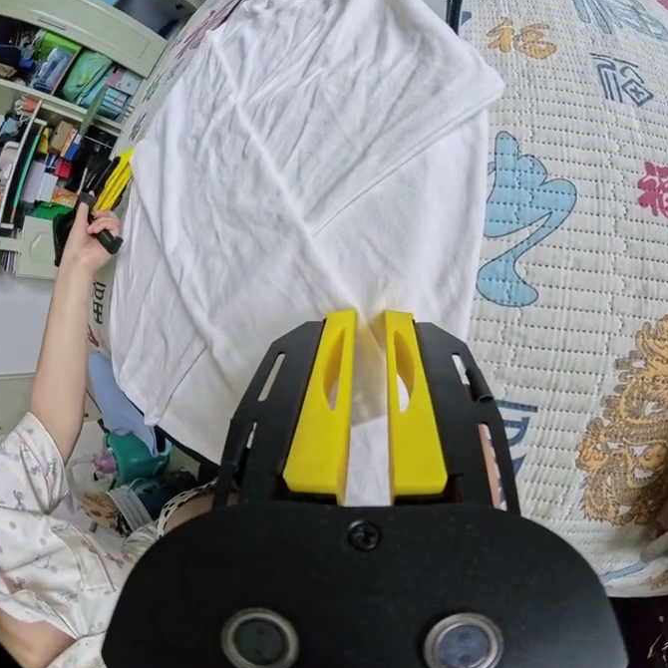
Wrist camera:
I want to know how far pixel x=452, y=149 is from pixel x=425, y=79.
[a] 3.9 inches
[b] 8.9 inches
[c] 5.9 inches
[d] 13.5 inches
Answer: [a]
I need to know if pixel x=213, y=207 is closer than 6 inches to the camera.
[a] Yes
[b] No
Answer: [b]
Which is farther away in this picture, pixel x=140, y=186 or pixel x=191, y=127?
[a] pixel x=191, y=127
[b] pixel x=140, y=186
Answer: [b]
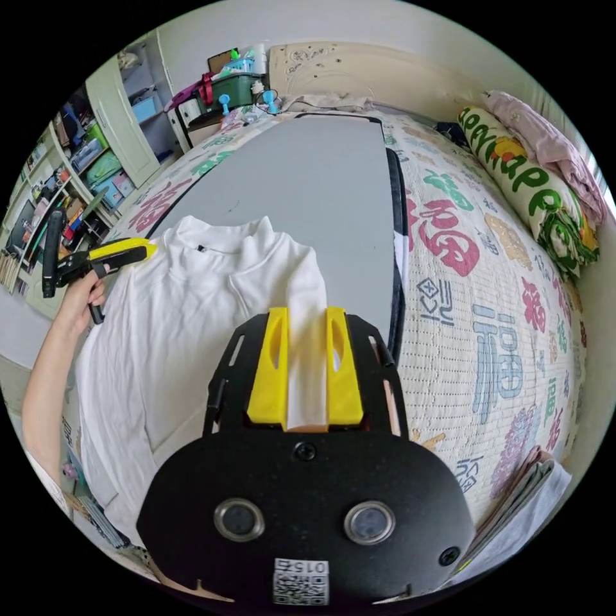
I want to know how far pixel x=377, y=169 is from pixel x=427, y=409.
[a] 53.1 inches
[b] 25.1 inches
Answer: [b]
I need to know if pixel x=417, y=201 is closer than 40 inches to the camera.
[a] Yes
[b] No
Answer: [a]
